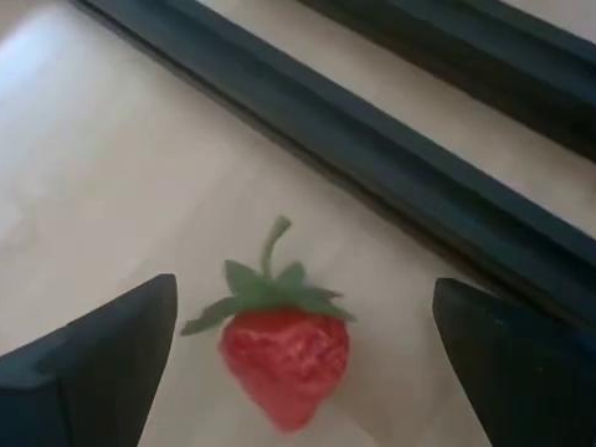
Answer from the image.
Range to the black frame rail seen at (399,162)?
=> 127 millimeters
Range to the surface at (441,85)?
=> 148 millimeters
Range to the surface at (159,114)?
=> 156 millimeters
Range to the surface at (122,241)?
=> 140 millimeters
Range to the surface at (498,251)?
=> 117 millimeters
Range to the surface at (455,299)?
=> 95 millimeters
